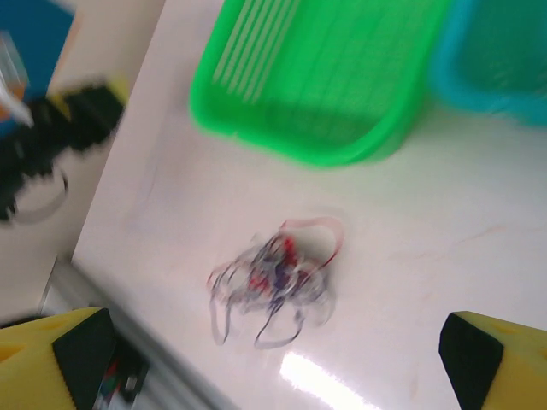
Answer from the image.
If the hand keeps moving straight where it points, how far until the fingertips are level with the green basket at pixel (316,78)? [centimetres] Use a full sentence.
Depth-wise, along the approach, the green basket at pixel (316,78) lies in front of the fingers by 36.1 cm.

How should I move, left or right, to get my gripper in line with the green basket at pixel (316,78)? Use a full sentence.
To center on the green basket at pixel (316,78), the arm must translate right.

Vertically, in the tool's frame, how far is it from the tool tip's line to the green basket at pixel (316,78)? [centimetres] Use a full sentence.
The end-effector-frame vertical offset from the gripper line to the green basket at pixel (316,78) comes out to 2.7 cm up.

